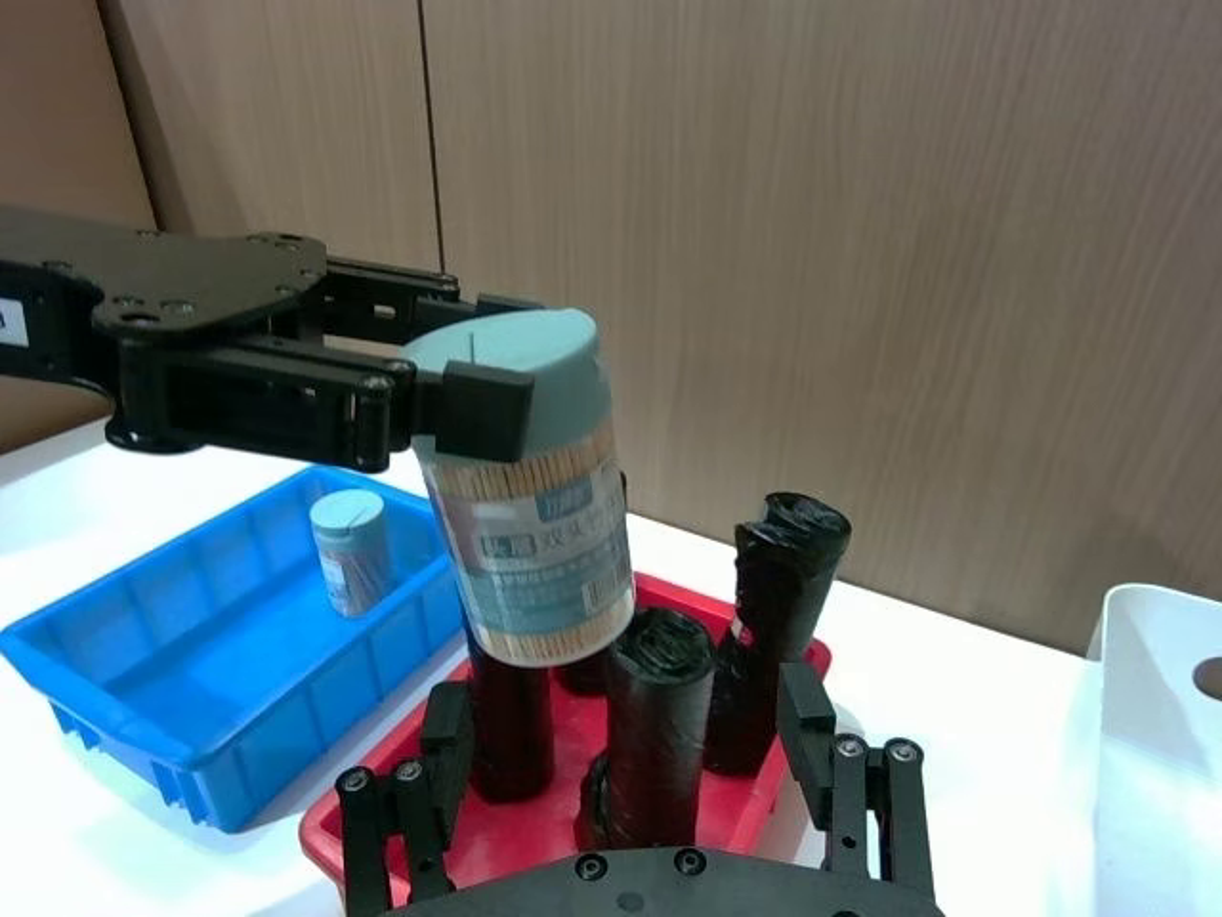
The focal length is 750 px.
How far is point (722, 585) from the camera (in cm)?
60.3
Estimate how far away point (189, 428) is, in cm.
13.9
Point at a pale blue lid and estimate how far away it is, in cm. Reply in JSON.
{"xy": [545, 342], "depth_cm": 17.0}
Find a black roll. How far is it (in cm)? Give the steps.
Position in the image: (642, 784)
Edges: (608, 724), (703, 735)
Span in pixels = √((703 - 608)² + (735 - 724)²) = 96 px
True span ≈ 3.8 cm
Distance from the camera = focal length × true span / span in pixels = 750 × 3.8 / 96 = 29.7 cm
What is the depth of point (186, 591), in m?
0.52
